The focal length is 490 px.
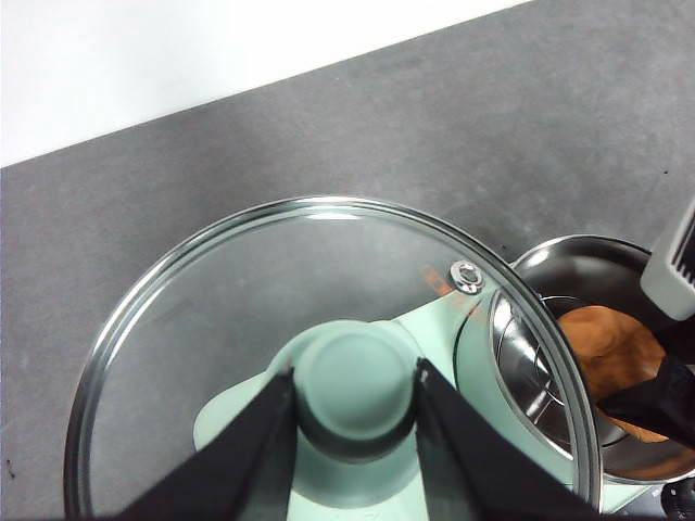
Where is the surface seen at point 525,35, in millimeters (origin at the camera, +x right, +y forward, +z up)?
(211, 620, 283)

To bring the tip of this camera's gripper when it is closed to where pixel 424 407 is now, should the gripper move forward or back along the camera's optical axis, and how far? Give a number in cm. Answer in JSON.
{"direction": "back", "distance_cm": 2.0}

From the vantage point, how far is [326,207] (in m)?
0.182

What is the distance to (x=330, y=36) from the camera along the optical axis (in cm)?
53.3

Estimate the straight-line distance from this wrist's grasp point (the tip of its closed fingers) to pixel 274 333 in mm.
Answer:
325

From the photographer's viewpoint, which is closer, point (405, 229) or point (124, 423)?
point (405, 229)

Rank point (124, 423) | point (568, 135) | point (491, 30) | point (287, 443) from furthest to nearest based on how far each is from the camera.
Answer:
1. point (491, 30)
2. point (568, 135)
3. point (124, 423)
4. point (287, 443)

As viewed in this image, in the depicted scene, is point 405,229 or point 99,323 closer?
point 405,229

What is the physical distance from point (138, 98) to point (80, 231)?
5.52 inches

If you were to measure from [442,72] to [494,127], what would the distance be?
0.311ft

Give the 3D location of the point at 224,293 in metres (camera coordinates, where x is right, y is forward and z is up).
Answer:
(-0.120, 0.450, -0.030)

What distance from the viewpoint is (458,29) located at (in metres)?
0.614

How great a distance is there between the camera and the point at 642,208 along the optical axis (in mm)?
523

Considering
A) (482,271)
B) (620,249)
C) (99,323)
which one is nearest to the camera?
(482,271)

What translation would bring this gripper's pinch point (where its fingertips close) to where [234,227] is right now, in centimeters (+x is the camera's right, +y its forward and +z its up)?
(-4.4, 5.3, 4.2)

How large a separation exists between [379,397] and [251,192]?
41.6cm

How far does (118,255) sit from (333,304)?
20.4 centimetres

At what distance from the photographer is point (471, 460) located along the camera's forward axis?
0.078 metres

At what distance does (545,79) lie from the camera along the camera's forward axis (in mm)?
590

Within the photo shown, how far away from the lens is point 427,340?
39.3 centimetres

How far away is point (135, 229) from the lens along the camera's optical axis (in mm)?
468

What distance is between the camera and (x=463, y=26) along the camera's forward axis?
0.617 m

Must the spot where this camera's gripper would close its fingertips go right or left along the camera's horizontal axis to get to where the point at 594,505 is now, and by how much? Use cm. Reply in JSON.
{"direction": "right", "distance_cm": 6.8}

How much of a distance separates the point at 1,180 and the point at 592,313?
0.534m

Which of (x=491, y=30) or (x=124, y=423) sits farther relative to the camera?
(x=491, y=30)

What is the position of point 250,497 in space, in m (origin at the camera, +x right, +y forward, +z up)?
(-0.017, 0.080, -0.038)

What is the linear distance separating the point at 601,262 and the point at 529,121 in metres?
0.266
